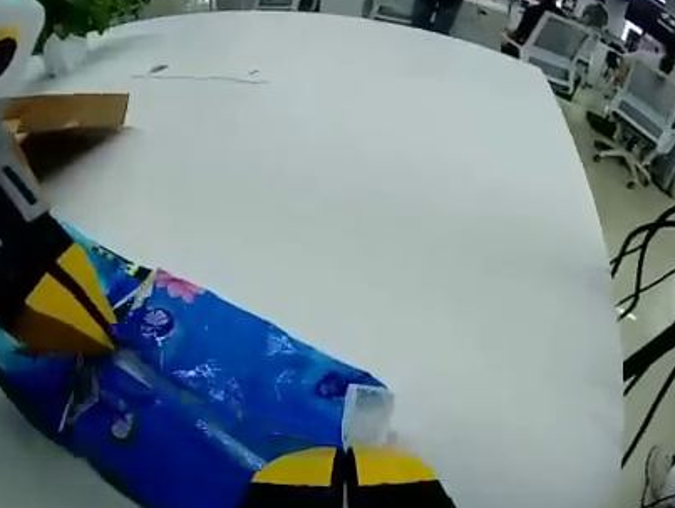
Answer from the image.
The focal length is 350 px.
Tell me if the spot at x=340, y=304 is farther away than the blue pack located at x=206, y=398.
yes
Would the spot at x=166, y=118 be farther from the viewpoint than the spot at x=108, y=242?
yes
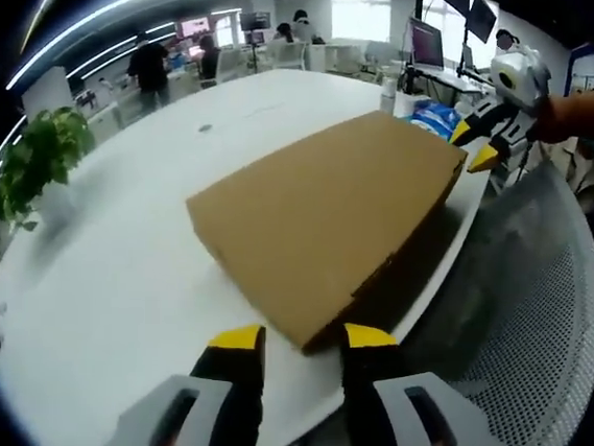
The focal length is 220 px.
Tell me if the closed brown cardboard shoe box located at x=326, y=205 is farther away than the spot at x=175, y=297.
no
Would the spot at x=205, y=284 be farther from the viewpoint than the spot at x=398, y=230?
yes
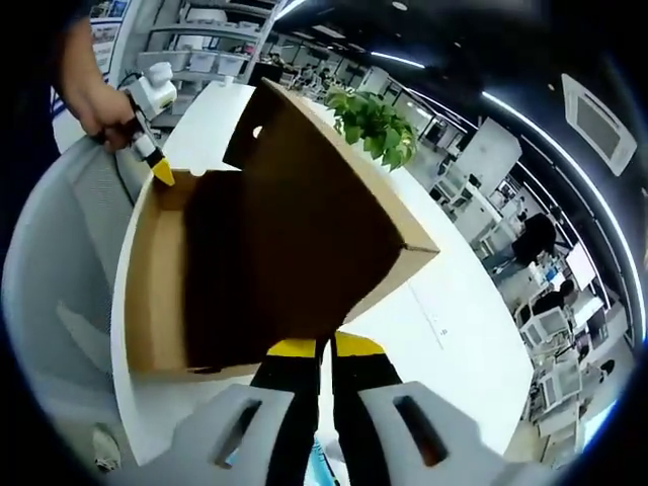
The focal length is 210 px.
Tell me if the plant located at x=375, y=128 is farther away than the box located at x=152, y=295.
yes
Would the spot at x=459, y=230 be farther from the viewpoint than the spot at x=167, y=170?
yes
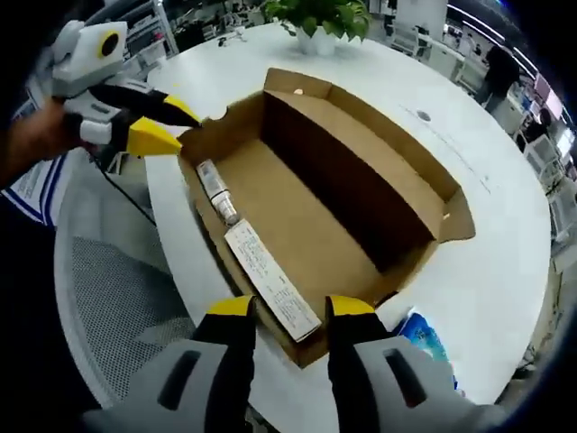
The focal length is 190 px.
Tell me if the spot at x=402, y=186 is farther away than the spot at x=322, y=120.
no
Would the spot at x=318, y=297 be farther from the viewpoint than the spot at x=332, y=80?
no
